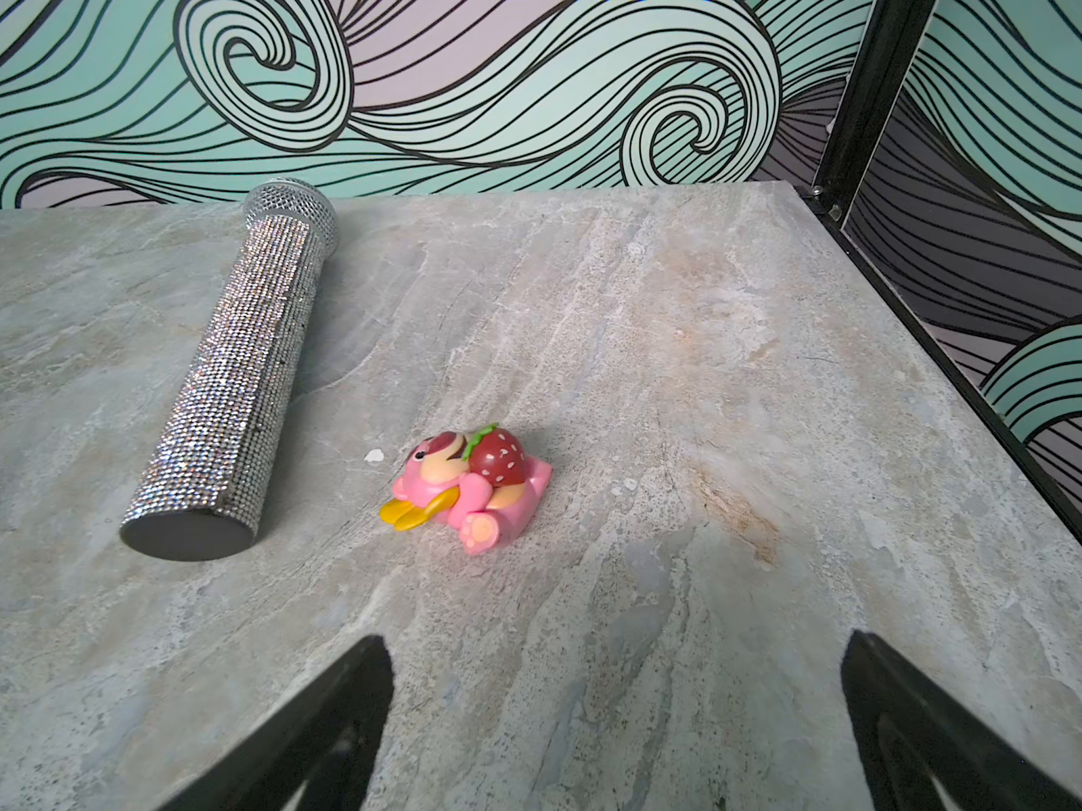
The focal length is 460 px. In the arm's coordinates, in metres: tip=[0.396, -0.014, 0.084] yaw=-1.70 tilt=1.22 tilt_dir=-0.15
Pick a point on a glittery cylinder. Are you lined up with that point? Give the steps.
Glittery cylinder: at (197, 502)
Spot straight below the gripper: (589, 737)
Offset right in the image ≈ -0.148 m
Offset up in the image ≈ 0.060 m
Image right, in the arm's axes = (cos(yaw), sin(yaw)) = (cos(-1.70), sin(-1.70)) = (-0.129, -0.992)
Image up, in the arm's axes = (-sin(yaw), cos(yaw)) = (0.992, -0.129)
Move = offset right · image right + offset up · image up = -0.148 · (-0.129, -0.992) + 0.060 · (0.992, -0.129) = (0.079, 0.139) m
New position = tip + move = (0.396, -0.014) + (0.079, 0.139) = (0.475, 0.125) m
Distance to move = √(0.079² + 0.139²) = 0.160 m
Lined up (within 0.02 m)? 0.160 ≥ 0.02, so no
